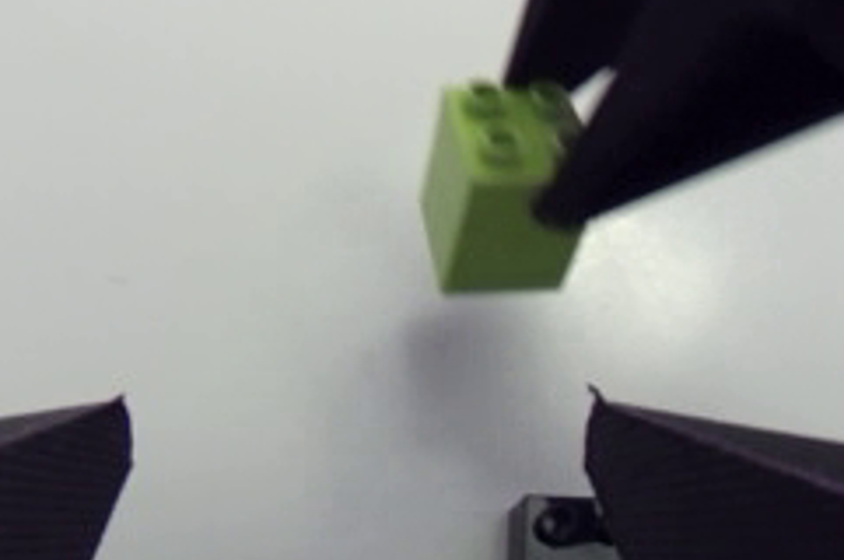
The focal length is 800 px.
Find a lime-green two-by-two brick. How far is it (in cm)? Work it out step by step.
Position in the image: (509, 131)
Opposite edges: (500, 89), (500, 288)
Size in pixels = 288 - 89 = 199 px
True size ≈ 4.6 cm
Distance = focal length × true size / size in pixels = 800 × 4.6 / 199 = 18.5 cm
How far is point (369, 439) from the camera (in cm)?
21.0
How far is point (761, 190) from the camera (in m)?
0.26
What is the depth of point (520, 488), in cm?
20.3
